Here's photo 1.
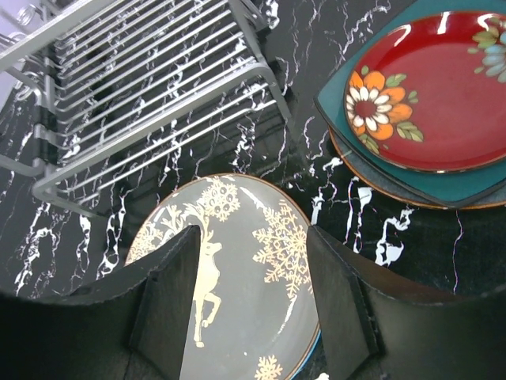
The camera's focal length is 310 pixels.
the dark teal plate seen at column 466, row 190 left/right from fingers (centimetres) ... 16.0 to the right
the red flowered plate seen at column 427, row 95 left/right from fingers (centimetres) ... 15.3 to the right
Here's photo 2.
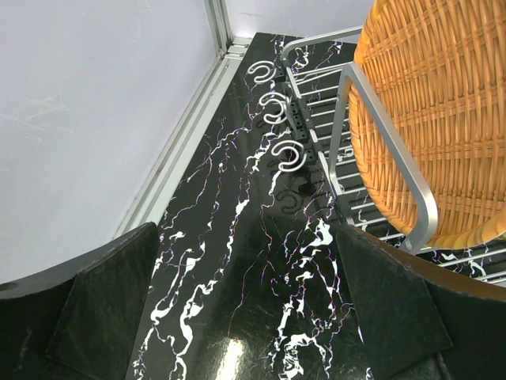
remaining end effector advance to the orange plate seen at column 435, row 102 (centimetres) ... 8.5
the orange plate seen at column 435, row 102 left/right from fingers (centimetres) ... 11.5 to the right
